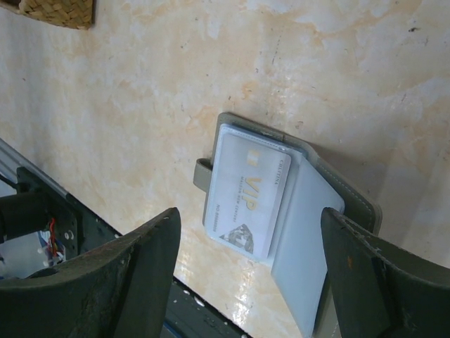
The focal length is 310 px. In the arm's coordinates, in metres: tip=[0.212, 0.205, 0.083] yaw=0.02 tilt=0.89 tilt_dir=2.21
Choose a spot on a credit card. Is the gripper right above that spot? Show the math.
Credit card: pixel (251, 165)
Where the gripper would land: (299, 191)
Offset right in the picture: about -0.041 m
Offset up in the picture: about 0.012 m
Picture right, in the arm's axes = (cos(yaw), sin(yaw)) = (cos(0.02), sin(0.02)) = (1.000, 0.020)
Picture up, in the arm's axes = (-sin(yaw), cos(yaw)) = (-0.020, 1.000)
Move = offset right * picture right + offset up * picture up = -0.041 * (1.000, 0.020) + 0.012 * (-0.020, 1.000) = (-0.041, 0.011) m
Goal = tip + move = (0.212, 0.205) + (-0.041, 0.011) = (0.171, 0.216) m
Distance to move = sqrt((-0.041)^2 + 0.011^2) = 0.042 m
Lined up (within 0.02 m)? 0.042 >= 0.02, so no
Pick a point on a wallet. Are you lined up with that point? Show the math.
Wallet: pixel (363, 210)
Where the gripper would land: (299, 191)
Offset right in the picture: about 0.047 m
Offset up in the picture: about 0.004 m
Picture right, in the arm's axes = (cos(yaw), sin(yaw)) = (cos(0.02), sin(0.02)) = (1.000, 0.020)
Picture up, in the arm's axes = (-sin(yaw), cos(yaw)) = (-0.020, 1.000)
Move = offset right * picture right + offset up * picture up = 0.047 * (1.000, 0.020) + 0.004 * (-0.020, 1.000) = (0.047, 0.005) m
Goal = tip + move = (0.212, 0.205) + (0.047, 0.005) = (0.259, 0.210) m
Distance to move = sqrt(0.047^2 + 0.005^2) = 0.047 m
Lined up (within 0.02 m)? 0.047 >= 0.02, so no
